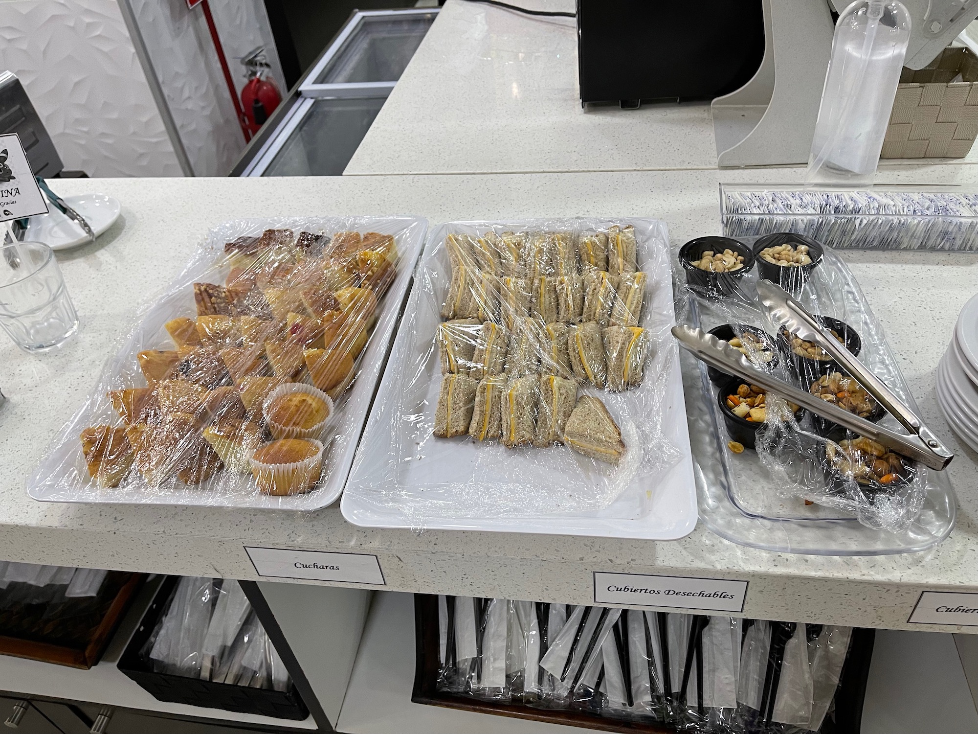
does the white tray of sandwiches at (531, 388) sit closer to the lens than the black storage bin at (198, 686) does
Write 1 for yes and 0 for no. Answer: 1
does the surface at (397, 119) sit closer to the lens than the metal tongs at (816, 405) does
Write 1 for yes and 0 for no. Answer: 0
does the surface at (572, 629) sit closer to the lens than the surface at (524, 586) does
Write 1 for yes and 0 for no. Answer: 0
Please report the distance between the lens and the surface at (483, 418). Roughly is fine. Answer: Looks like 92 cm.
Could you tell me how far apart the white tray of sandwiches at (531, 388) and the metal tongs at (816, 405) really are? Roughly is fine. Answer: Around 27 cm.
Between the black storage bin at (198, 686) and the surface at (572, 629), what's the distance? Roughly is fine. Answer: Around 49 cm.
